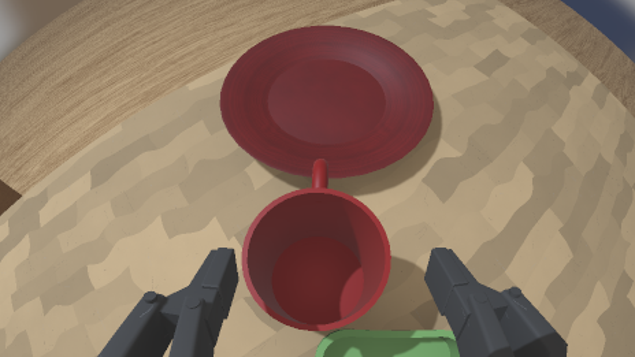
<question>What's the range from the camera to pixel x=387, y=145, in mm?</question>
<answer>Pixel x=387, y=145 sits 257 millimetres from the camera.</answer>
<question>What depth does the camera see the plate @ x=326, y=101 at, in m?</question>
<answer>From where the picture was taken, the plate @ x=326, y=101 is about 0.297 metres away.</answer>
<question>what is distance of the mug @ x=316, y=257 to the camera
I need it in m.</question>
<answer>Relative to the camera, the mug @ x=316, y=257 sits at a depth of 0.222 metres.</answer>
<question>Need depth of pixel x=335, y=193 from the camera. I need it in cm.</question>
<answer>From the viewpoint of this photo, pixel x=335, y=193 is 16.0 centimetres away.</answer>
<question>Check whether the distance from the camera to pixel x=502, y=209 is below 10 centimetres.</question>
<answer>no</answer>
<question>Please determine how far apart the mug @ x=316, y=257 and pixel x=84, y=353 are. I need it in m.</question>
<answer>Measured point to point, the mug @ x=316, y=257 and pixel x=84, y=353 are 0.236 metres apart.</answer>
